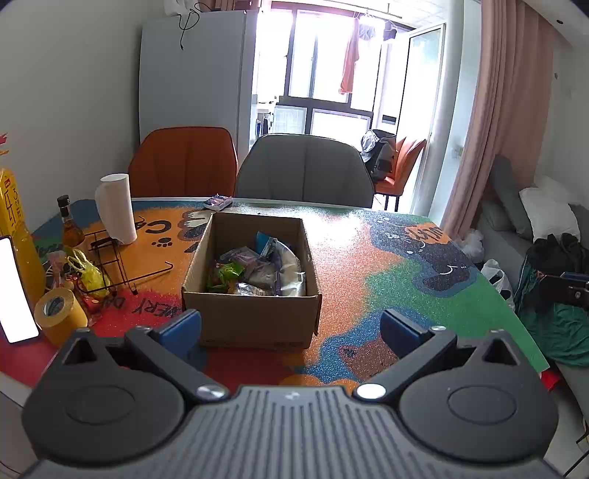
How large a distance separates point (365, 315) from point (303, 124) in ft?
10.56

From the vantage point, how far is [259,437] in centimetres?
4.5

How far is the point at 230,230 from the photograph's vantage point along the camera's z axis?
460 mm

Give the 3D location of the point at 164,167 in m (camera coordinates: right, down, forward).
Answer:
(-0.510, -0.321, 0.991)

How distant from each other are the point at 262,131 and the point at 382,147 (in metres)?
0.92

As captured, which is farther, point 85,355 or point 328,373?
point 328,373

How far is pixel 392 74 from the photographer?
8.484ft

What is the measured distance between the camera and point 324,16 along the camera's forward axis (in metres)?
2.42

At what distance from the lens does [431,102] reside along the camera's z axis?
5.794 feet

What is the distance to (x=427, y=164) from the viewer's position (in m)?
1.90

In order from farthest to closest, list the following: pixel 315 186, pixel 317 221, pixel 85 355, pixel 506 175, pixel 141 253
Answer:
pixel 506 175 → pixel 315 186 → pixel 317 221 → pixel 141 253 → pixel 85 355

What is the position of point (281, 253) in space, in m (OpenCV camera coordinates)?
(-0.014, 0.010, 0.406)

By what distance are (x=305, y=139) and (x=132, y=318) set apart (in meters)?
0.82

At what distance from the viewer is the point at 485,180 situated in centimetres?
170.5

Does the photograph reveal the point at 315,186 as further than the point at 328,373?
Yes

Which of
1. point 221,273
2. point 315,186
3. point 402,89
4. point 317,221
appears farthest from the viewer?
point 402,89

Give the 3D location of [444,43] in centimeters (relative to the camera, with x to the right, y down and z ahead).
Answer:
(117.5, -155.0, 141.1)

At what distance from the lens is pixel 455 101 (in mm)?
1575

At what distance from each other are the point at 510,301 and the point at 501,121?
1.34 metres

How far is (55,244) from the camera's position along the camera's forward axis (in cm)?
47.8

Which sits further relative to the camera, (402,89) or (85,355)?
(402,89)

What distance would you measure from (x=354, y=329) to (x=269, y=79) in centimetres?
328.8

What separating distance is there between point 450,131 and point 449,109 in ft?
0.57
